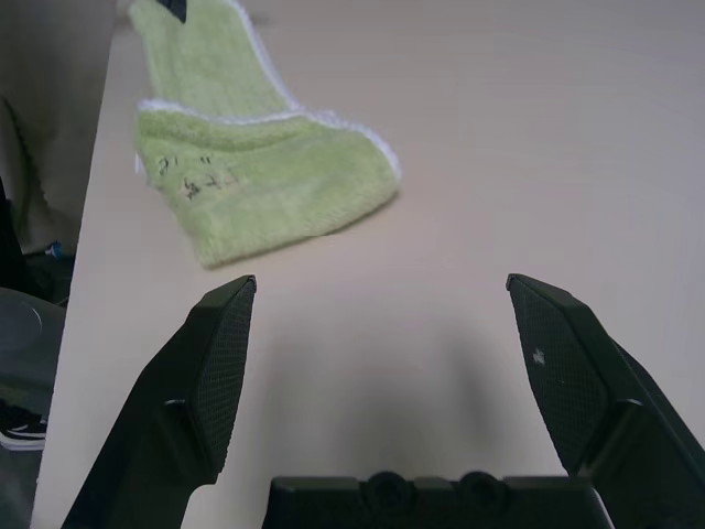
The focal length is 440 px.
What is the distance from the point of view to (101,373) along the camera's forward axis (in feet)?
0.615

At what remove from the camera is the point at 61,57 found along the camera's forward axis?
0.950 metres

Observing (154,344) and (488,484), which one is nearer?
(488,484)

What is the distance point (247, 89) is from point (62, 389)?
0.258 metres

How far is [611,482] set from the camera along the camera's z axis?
0.081 metres

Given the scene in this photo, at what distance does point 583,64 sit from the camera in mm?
391

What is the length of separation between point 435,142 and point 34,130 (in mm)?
1120

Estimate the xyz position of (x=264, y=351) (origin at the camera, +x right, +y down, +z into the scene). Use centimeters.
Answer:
(-3.7, 4.0, 19.8)

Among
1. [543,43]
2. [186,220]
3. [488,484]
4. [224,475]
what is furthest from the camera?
[543,43]

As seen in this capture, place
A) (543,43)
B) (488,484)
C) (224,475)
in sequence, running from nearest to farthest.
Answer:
(488,484) < (224,475) < (543,43)

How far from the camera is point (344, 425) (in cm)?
17.7

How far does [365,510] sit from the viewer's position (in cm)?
6.1

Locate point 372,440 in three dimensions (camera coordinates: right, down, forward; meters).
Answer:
(0.011, 0.071, 0.174)

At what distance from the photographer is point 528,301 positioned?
0.113 meters

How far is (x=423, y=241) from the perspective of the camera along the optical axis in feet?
0.807

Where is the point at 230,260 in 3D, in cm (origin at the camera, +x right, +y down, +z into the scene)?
(-6.2, -0.2, 23.5)

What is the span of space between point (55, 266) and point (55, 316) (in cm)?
87.2

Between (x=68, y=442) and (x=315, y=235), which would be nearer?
(x=68, y=442)

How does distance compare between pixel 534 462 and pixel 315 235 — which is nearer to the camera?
pixel 534 462

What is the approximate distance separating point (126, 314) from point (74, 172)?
108.3cm

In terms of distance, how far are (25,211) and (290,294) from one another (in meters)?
1.179

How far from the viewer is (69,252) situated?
1143 millimetres

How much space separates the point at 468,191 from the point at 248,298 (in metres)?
0.194
